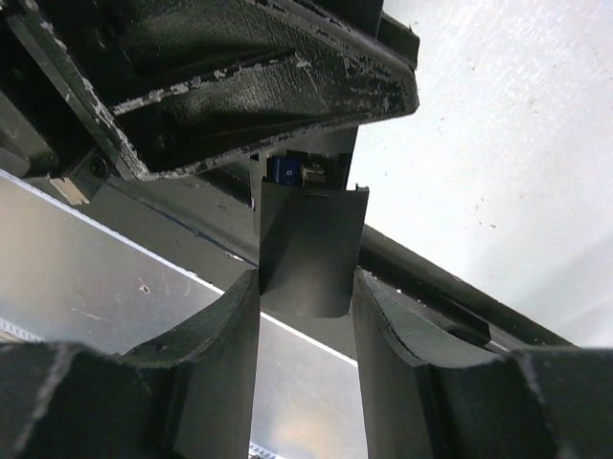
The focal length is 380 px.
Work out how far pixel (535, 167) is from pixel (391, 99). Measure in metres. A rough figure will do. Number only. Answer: 0.20
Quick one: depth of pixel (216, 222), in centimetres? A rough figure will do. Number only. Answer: 34
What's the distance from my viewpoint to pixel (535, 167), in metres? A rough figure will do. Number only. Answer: 0.24
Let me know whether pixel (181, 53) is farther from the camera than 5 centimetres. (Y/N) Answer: Y.
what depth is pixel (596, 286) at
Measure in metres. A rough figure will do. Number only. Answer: 0.28
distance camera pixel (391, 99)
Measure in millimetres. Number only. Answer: 84
